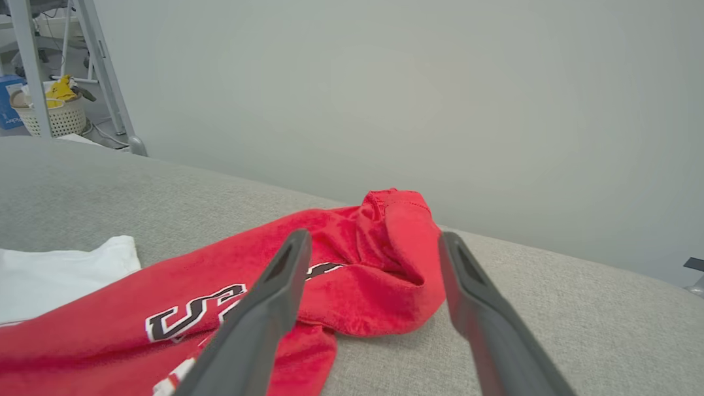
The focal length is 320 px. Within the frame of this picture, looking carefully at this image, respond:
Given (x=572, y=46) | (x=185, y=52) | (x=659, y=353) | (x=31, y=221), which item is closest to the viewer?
(x=659, y=353)

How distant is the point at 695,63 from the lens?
35.0 centimetres

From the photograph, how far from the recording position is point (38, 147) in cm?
47.4

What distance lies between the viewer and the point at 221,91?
63.2cm

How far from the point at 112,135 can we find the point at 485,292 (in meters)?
1.744

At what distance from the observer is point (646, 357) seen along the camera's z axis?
0.235 m

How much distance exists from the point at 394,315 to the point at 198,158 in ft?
2.238

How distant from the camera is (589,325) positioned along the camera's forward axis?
10.18 inches

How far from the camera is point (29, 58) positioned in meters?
0.982

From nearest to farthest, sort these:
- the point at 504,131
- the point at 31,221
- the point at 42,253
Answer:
the point at 42,253 → the point at 31,221 → the point at 504,131

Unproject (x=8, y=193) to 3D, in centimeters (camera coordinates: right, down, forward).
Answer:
(-38.6, -0.6, 35.5)

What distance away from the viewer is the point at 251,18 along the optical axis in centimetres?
53.4

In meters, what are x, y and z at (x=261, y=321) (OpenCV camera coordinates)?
(-0.021, 0.029, 0.073)

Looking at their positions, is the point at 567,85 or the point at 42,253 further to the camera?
the point at 567,85

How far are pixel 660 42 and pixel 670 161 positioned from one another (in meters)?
0.160

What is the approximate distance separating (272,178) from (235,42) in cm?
26.4

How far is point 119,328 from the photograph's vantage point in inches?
7.84

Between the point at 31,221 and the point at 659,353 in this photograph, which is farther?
the point at 31,221

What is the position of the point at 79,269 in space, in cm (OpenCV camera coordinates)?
(-22.2, 5.8, 25.9)

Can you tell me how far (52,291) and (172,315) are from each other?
0.117 meters

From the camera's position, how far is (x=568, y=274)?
1.060 ft

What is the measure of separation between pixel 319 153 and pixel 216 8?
29.6 cm

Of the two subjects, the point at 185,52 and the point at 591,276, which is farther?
the point at 185,52
